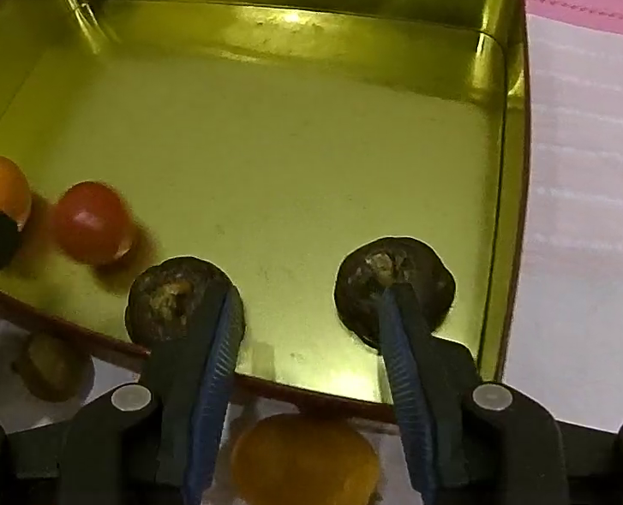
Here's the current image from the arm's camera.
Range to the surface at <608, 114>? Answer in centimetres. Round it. The surface at <608, 114> sits about 20 cm away.
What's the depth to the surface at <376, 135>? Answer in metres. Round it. I'd estimate 0.20 m.
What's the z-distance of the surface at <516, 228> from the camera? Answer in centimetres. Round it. Close to 13 cm.
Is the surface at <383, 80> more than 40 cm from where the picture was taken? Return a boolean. False
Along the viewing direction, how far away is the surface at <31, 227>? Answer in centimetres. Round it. The camera is 20 cm from the surface at <31, 227>.
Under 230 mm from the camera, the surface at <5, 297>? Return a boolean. True
